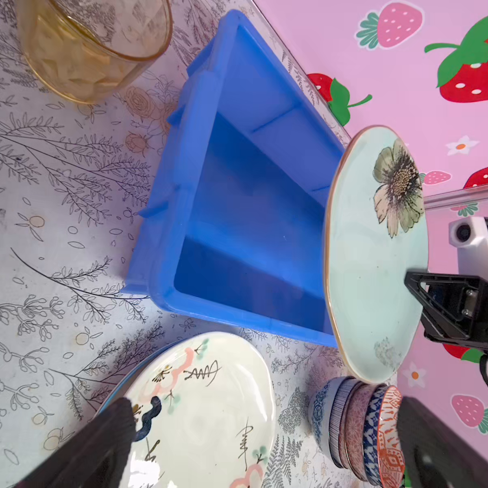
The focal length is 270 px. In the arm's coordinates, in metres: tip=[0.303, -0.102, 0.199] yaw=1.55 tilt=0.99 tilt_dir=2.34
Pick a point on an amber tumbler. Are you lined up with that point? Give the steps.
Amber tumbler: at (91, 46)
Spot straight below the gripper: (92, 353)
Gap right in the picture ≈ -0.042 m
Gap up in the picture ≈ 0.175 m
Picture right, in the arm's axes = (cos(yaw), sin(yaw)) = (cos(1.55), sin(1.55)) = (0.021, 1.000)
Picture up, in the arm's axes = (-sin(yaw), cos(yaw)) = (-1.000, 0.021)
Move = gap right × picture right + gap up × picture up = -0.042 × (0.021, 1.000) + 0.175 × (-1.000, 0.021) = (-0.176, -0.038) m
Goal = tip + move = (0.303, -0.102) + (-0.176, -0.038) = (0.127, -0.140) m
Distance to move = √((-0.176)² + (-0.038)²) = 0.180 m
Lined up (within 0.02 m)? 0.180 ≥ 0.02, so no
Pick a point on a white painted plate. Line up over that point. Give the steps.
White painted plate: at (201, 406)
Spot straight below the gripper: (92, 353)
Gap right in the picture ≈ 0.100 m
Gap up in the picture ≈ -0.059 m
Picture right, in the arm's axes = (cos(yaw), sin(yaw)) = (cos(1.55), sin(1.55)) = (0.021, 1.000)
Picture up, in the arm's axes = (-sin(yaw), cos(yaw)) = (-1.000, 0.021)
Move = gap right × picture right + gap up × picture up = 0.100 × (0.021, 1.000) + (-0.059) × (-1.000, 0.021) = (0.061, 0.099) m
Goal = tip + move = (0.303, -0.102) + (0.061, 0.099) = (0.364, -0.003) m
Distance to move = √(0.061² + 0.099²) = 0.116 m
Already lined up (within 0.02 m)? 0.116 ≥ 0.02, so no
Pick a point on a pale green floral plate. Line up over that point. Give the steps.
Pale green floral plate: at (369, 271)
Spot straight below the gripper: (92, 353)
Gap right in the picture ≈ 0.165 m
Gap up in the picture ≈ 0.062 m
Picture right, in the arm's axes = (cos(yaw), sin(yaw)) = (cos(1.55), sin(1.55)) = (0.021, 1.000)
Picture up, in the arm's axes = (-sin(yaw), cos(yaw)) = (-1.000, 0.021)
Move = gap right × picture right + gap up × picture up = 0.165 × (0.021, 1.000) + 0.062 × (-1.000, 0.021) = (-0.059, 0.166) m
Goal = tip + move = (0.303, -0.102) + (-0.059, 0.166) = (0.244, 0.064) m
Distance to move = √((-0.059)² + 0.166²) = 0.176 m
Already lined up (within 0.02 m)? 0.176 ≥ 0.02, so no
